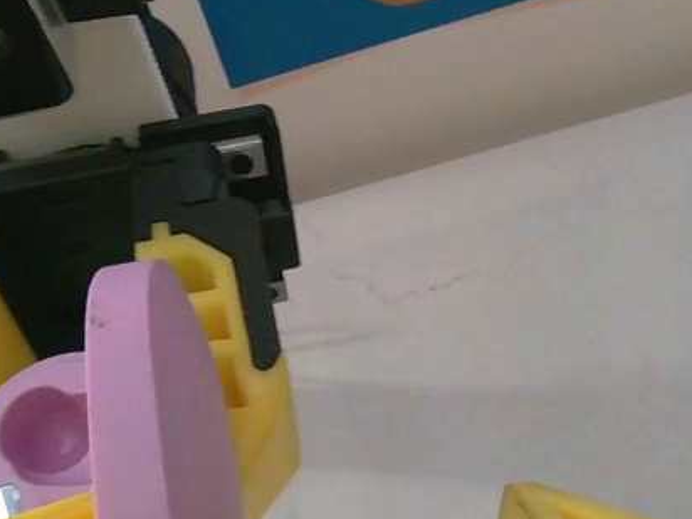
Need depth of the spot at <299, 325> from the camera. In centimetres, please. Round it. 58
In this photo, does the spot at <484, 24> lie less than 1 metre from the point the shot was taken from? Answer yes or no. yes
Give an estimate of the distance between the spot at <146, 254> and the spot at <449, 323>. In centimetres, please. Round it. 42
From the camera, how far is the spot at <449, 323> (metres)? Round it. 0.54
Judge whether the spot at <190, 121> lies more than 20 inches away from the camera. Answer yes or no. no
